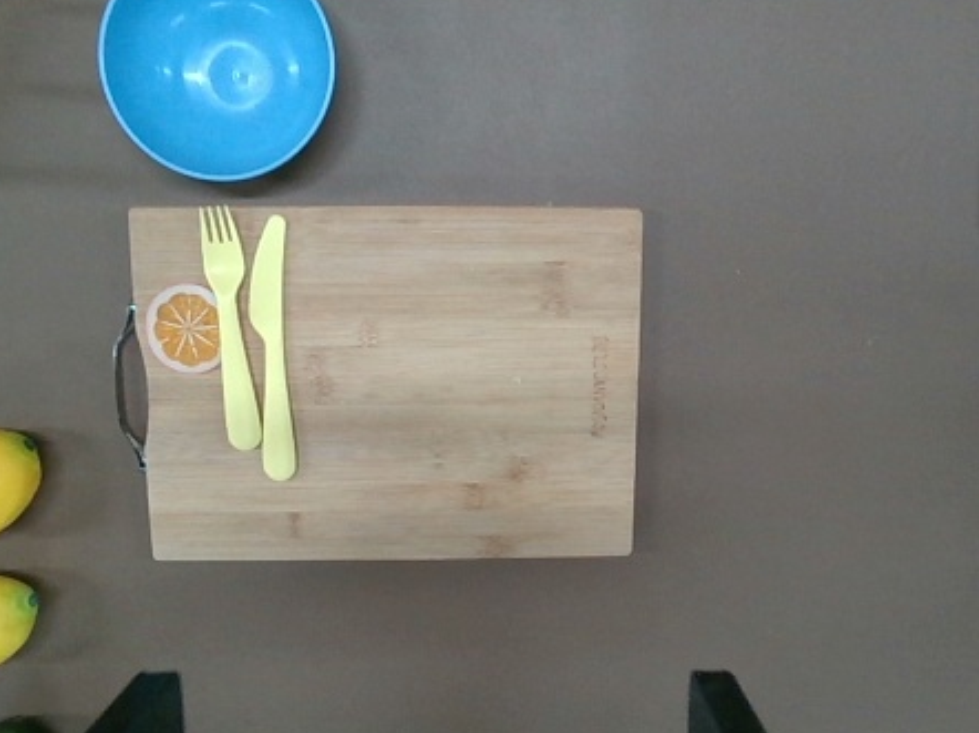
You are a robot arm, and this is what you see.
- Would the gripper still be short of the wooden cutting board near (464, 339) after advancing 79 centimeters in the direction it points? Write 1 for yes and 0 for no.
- 0
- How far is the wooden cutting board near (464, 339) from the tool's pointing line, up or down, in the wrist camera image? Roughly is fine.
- That's 4 centimeters up, gripper frame.
